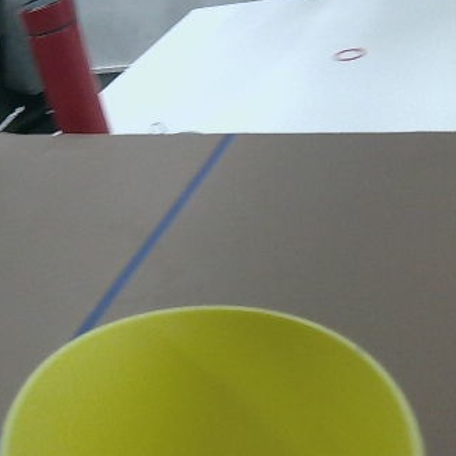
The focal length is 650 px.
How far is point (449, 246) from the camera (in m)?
0.39
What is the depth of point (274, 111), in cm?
76.6
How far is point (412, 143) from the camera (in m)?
0.49
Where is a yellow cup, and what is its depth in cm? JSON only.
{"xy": [225, 389], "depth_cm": 14.2}
